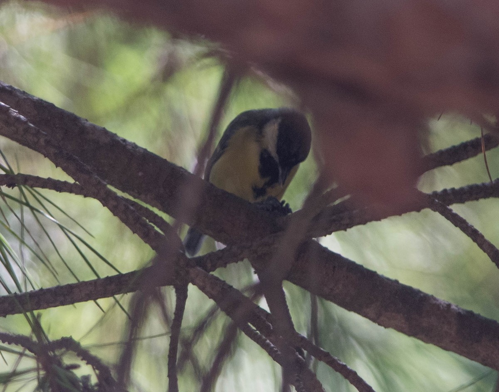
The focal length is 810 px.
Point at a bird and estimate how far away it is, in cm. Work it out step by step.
Position in the image: (257, 158)
Endpoints: (184, 243), (299, 112)
Size in the image = sqrt((299 - 184)**2 + (243 - 112)**2) = 174 px
Actual size ~ 10.5 cm
Depth = focal length * actual size / size in the image = 810 * 10.5 / 174 = 48.9 cm
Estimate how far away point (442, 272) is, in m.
0.403
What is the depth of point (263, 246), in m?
0.321
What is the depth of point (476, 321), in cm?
35.5
